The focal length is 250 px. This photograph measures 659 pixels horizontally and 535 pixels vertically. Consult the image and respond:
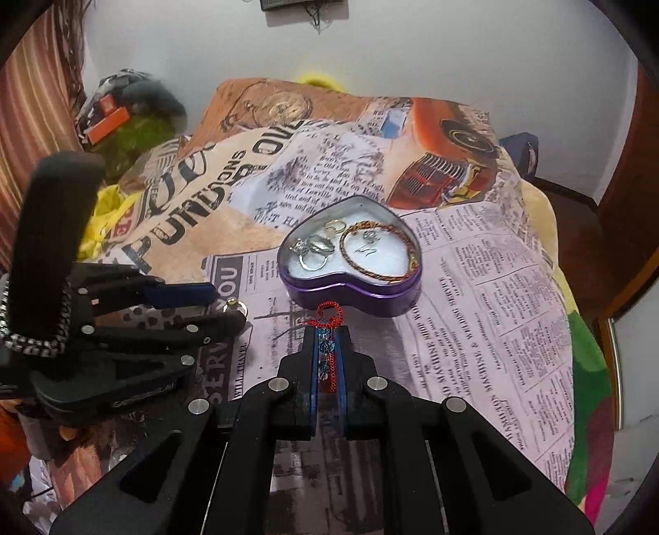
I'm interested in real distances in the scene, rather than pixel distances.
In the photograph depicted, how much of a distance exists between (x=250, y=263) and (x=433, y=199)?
0.638 feet

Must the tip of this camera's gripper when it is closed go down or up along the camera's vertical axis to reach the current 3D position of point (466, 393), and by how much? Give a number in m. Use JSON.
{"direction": "down", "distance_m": 0.033}

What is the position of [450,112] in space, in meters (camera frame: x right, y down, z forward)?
(0.321, -0.396, 0.480)

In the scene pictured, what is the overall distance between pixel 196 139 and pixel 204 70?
106.5 centimetres

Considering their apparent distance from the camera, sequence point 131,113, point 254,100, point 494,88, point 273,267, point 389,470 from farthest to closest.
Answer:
1. point 131,113
2. point 494,88
3. point 254,100
4. point 273,267
5. point 389,470

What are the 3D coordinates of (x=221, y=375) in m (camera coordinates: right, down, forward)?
(-0.065, 0.066, 0.147)

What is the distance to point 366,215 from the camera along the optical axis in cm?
20.4

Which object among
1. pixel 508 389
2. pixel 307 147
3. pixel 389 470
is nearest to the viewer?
pixel 389 470

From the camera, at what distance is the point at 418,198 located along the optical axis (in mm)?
242

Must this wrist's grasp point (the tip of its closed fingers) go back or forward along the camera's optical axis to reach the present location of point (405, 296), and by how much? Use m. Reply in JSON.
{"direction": "forward", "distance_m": 0.025}

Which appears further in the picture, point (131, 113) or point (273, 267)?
point (131, 113)

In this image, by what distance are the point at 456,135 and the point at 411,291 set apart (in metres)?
0.495

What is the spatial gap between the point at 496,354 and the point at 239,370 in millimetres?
168

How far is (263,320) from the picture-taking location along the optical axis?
0.581 ft

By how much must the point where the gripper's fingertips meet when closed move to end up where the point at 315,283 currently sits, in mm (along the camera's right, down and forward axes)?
(-5, -30, 32)

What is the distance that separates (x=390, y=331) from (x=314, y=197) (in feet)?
0.487

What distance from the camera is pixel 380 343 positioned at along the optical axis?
0.152 m

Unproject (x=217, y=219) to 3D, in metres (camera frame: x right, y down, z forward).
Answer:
(-0.103, -0.052, 0.235)

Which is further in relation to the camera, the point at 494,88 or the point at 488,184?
the point at 494,88

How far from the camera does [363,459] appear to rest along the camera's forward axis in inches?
4.10

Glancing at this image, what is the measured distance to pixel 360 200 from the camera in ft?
0.686

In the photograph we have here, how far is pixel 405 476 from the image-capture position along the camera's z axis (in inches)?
1.62

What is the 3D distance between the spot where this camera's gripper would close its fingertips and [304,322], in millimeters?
45

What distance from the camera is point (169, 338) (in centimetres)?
11.1

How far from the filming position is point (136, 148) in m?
1.074

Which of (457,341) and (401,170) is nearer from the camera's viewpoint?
(457,341)

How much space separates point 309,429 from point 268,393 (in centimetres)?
1.8
